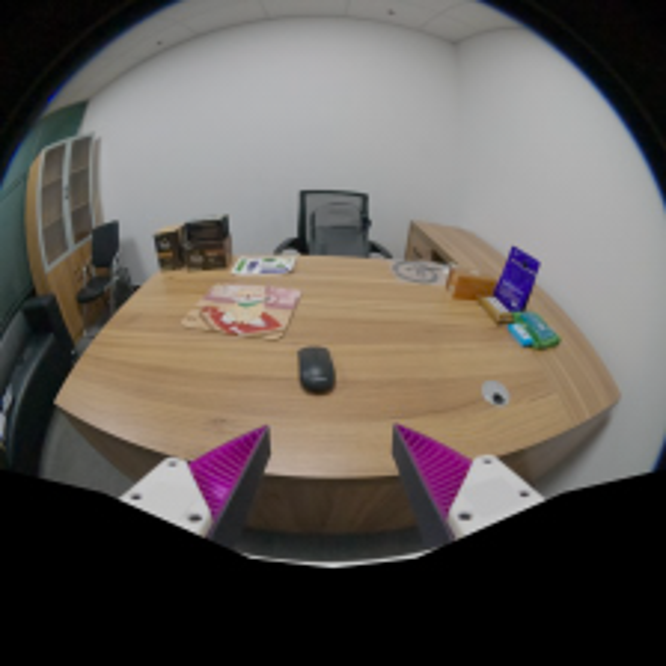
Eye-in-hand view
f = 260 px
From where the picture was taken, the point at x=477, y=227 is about 148.6 cm away.
